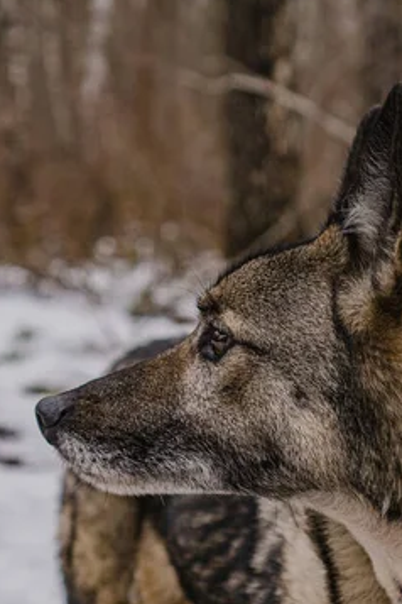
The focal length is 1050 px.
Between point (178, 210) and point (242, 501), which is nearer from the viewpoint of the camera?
point (242, 501)

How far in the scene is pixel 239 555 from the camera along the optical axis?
2578 millimetres

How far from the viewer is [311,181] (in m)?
15.9

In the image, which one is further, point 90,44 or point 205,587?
point 90,44

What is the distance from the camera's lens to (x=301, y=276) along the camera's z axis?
2.08 meters

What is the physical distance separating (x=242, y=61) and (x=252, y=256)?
405cm

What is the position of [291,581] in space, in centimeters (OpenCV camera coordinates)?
(20, 61, 225)

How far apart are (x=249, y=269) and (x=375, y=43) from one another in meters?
6.52

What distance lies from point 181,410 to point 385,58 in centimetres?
654

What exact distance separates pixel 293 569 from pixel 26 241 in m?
12.0

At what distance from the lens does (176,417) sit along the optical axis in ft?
7.06

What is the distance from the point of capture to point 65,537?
3026 millimetres

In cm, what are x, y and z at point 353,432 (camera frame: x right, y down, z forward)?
(29, 24, 195)

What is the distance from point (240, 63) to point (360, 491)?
4.43 meters

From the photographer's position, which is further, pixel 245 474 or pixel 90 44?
pixel 90 44

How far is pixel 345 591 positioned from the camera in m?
2.11

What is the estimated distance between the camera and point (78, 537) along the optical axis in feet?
9.64

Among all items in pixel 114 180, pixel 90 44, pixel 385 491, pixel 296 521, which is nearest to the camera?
pixel 385 491

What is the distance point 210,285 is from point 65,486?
111 cm

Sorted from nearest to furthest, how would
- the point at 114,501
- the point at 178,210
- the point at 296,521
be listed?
the point at 296,521 < the point at 114,501 < the point at 178,210

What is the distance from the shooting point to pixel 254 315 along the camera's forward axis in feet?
6.83

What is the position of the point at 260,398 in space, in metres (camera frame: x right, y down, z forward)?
(0.12, 0.19, 2.05)

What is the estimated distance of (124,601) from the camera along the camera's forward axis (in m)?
2.91
